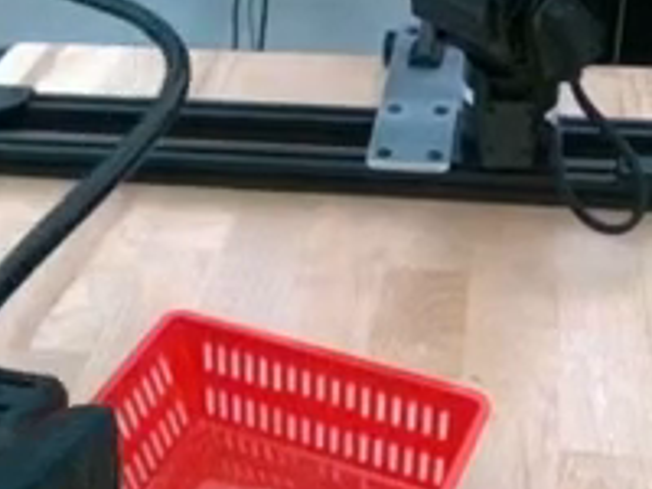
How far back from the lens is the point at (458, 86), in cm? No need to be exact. Around 69 cm
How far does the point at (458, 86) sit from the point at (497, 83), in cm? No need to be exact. Around 9 cm
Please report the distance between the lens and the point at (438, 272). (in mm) Around 581 mm
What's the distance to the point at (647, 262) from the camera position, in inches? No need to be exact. Around 23 in
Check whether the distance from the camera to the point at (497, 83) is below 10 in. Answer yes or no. No
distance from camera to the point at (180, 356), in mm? Around 477 mm
